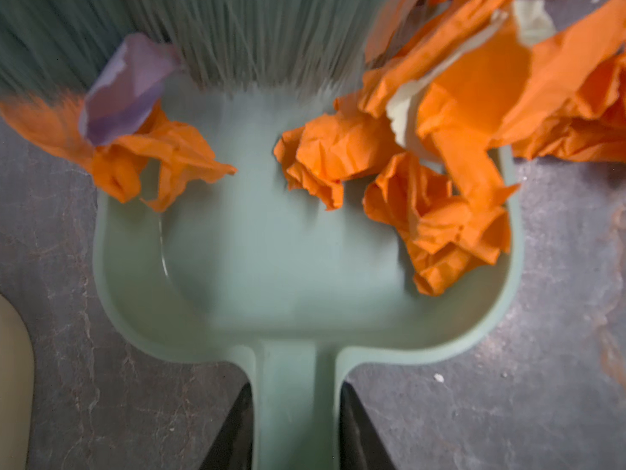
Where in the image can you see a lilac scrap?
(122, 93)

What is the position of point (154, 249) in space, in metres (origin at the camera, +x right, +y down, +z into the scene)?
(-0.068, 0.006, 0.118)

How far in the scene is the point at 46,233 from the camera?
0.143 m

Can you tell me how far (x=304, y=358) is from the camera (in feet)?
0.294

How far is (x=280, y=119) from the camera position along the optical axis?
123 millimetres

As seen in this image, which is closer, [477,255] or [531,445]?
[477,255]

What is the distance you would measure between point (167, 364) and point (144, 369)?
0.013m

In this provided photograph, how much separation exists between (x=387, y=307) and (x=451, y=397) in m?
0.045

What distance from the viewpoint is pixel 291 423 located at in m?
0.081

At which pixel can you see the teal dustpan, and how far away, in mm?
[268,247], 121 mm

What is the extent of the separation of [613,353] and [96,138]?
7.33 inches

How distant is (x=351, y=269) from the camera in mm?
119

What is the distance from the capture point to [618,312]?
0.370 ft

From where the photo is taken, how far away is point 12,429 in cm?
13.5

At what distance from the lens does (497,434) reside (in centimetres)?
11.9

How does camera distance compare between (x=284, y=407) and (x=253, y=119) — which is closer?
(x=284, y=407)

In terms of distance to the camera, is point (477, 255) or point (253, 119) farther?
point (253, 119)

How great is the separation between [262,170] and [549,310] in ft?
0.413

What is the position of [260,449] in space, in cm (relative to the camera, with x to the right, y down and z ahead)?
(-1.4, 5.5, 7.7)
